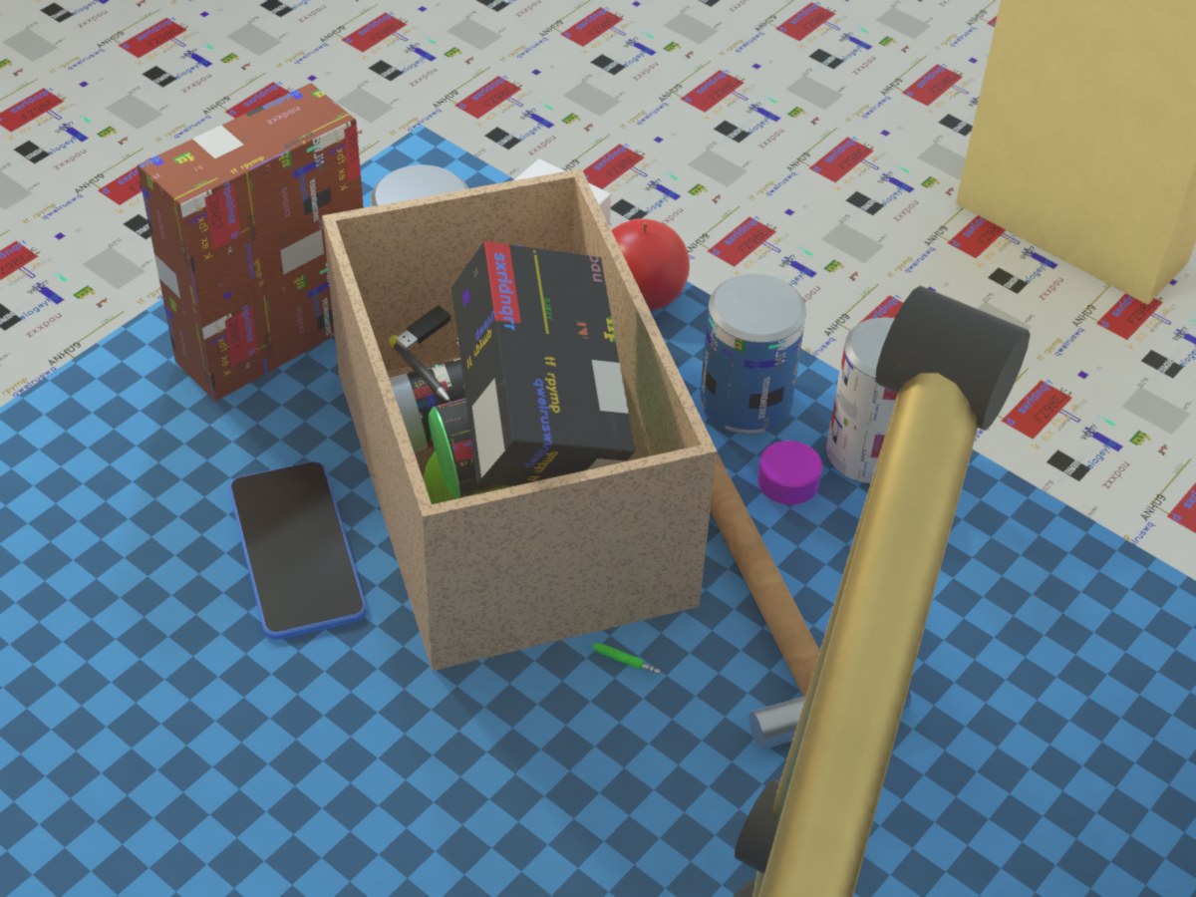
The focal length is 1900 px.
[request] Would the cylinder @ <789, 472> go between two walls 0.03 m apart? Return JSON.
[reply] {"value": false}
